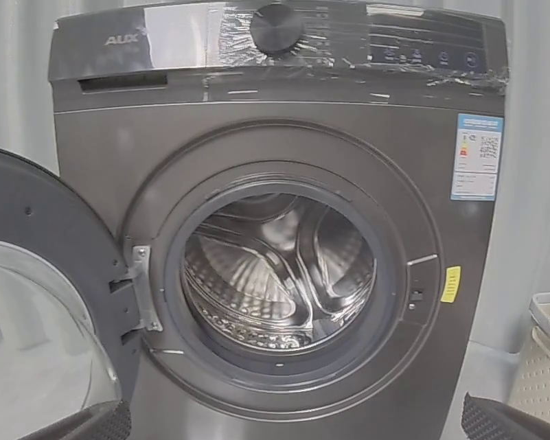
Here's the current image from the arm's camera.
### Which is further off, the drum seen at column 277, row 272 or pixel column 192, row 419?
The drum seen at column 277, row 272

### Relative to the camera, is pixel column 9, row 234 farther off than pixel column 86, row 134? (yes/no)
No

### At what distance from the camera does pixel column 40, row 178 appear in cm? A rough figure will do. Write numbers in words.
Thirty-three centimetres

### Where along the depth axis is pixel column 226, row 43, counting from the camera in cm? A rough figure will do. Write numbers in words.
Thirty-nine centimetres

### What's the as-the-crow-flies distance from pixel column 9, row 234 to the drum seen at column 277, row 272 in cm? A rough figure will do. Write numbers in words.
Fifty-six centimetres

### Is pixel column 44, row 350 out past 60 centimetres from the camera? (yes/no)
No

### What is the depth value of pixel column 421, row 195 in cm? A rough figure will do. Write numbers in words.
Forty-three centimetres

